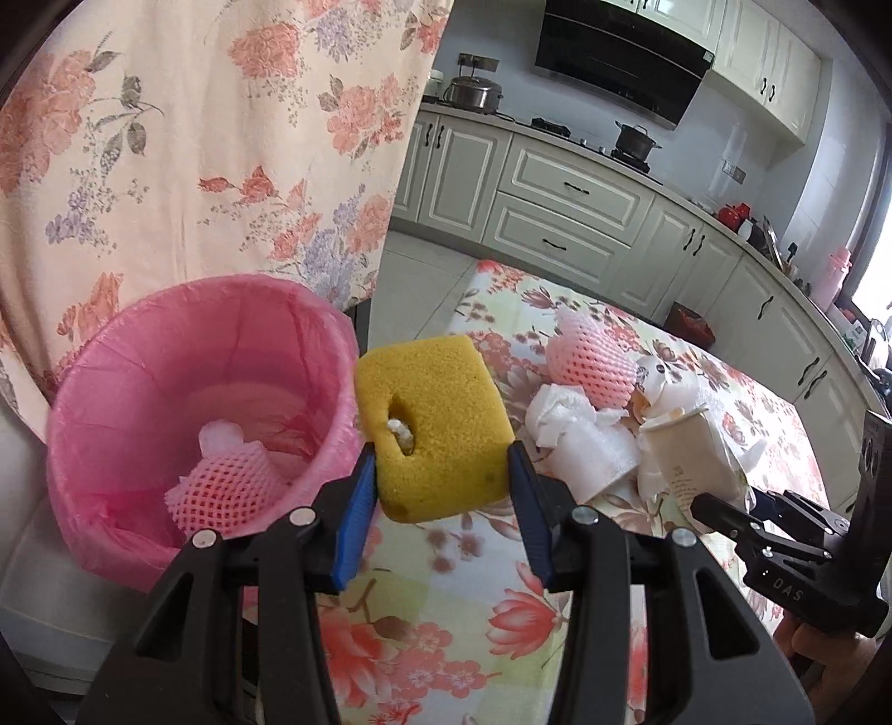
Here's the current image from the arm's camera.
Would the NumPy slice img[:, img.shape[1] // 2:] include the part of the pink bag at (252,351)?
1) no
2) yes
1
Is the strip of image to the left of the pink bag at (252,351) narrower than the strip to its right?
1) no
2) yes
2
